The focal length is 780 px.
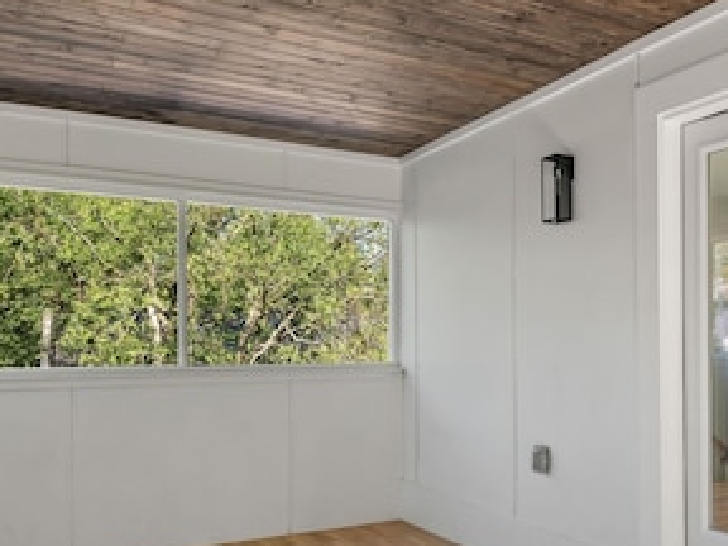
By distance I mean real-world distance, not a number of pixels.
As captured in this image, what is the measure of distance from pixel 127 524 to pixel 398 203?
2.78m

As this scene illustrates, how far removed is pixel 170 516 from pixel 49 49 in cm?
276

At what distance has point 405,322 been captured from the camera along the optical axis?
5.76m

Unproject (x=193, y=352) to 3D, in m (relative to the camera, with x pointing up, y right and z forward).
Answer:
(-0.53, -1.05, 5.31)

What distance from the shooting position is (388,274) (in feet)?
19.3

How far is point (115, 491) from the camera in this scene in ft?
16.3

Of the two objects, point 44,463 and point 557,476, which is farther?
point 44,463

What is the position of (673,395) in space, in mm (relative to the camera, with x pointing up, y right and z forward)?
(-547, 1388, 3305)

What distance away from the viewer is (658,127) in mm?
3377

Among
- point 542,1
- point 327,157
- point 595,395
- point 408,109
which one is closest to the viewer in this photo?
point 542,1

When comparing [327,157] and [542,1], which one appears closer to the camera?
[542,1]

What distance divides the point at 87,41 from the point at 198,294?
191 cm

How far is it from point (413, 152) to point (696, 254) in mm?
2727

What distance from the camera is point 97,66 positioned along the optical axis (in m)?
4.20

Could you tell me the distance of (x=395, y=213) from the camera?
231 inches

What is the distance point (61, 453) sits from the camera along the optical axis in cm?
490

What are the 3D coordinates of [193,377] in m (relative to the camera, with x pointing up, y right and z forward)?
(-0.68, -1.04, 5.23)

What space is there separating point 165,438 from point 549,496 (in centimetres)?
245

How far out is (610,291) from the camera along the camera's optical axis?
12.1ft

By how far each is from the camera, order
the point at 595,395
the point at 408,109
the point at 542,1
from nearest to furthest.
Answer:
the point at 542,1
the point at 595,395
the point at 408,109

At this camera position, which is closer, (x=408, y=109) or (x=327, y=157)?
(x=408, y=109)

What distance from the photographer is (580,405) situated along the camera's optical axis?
3.86 metres

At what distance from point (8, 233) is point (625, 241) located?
11.6ft
